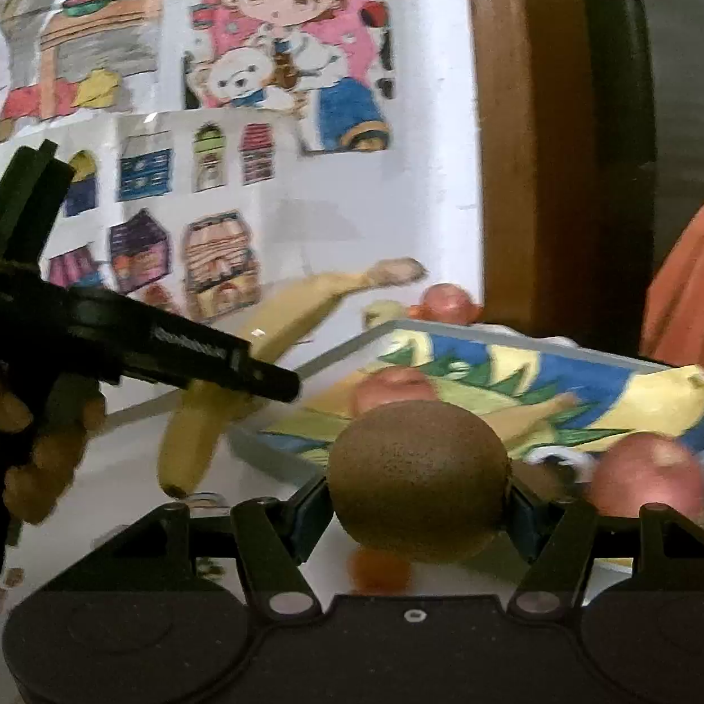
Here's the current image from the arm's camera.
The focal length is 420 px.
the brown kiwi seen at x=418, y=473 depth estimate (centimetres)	10.8
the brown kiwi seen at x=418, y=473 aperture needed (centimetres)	5.1
